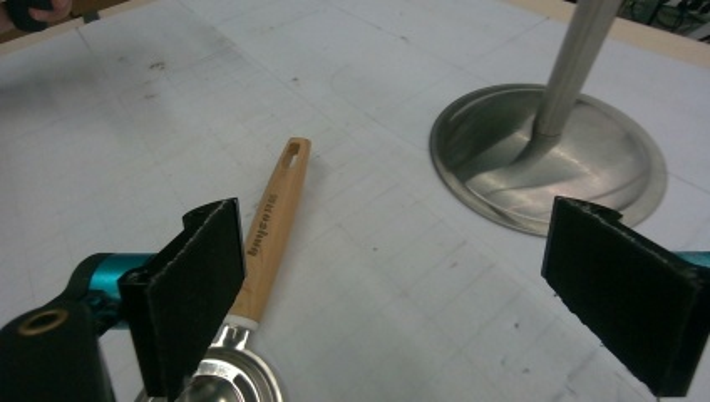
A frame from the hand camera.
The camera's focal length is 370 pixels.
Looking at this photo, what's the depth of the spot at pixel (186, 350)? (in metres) Estimated at 0.068m.
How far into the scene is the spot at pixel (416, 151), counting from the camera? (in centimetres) Its depth is about 25.8cm.
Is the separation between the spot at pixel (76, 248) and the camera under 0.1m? No.
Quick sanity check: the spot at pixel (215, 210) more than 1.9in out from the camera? Yes.
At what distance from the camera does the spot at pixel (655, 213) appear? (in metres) 0.207m, roughly.
